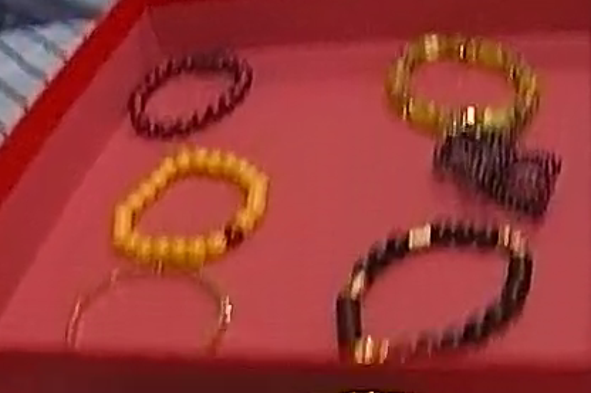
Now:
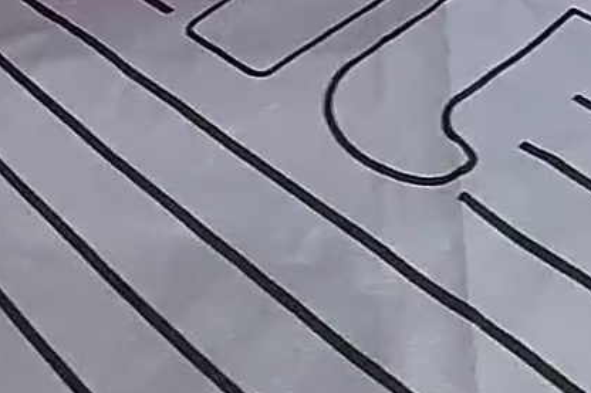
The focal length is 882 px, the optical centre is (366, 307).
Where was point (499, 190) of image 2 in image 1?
out of view
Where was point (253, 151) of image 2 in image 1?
out of view
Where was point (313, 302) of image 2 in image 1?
out of view
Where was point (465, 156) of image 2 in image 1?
out of view
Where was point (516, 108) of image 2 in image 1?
out of view
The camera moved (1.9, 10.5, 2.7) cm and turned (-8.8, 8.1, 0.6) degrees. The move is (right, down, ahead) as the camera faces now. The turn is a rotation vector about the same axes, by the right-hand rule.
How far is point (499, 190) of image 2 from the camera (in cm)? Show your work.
In image 1: out of view, so can't triangulate
Depth by eye ≈ 16.4 cm
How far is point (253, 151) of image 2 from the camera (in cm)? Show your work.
In image 1: out of view, so can't triangulate
Depth by eye ≈ 17.5 cm
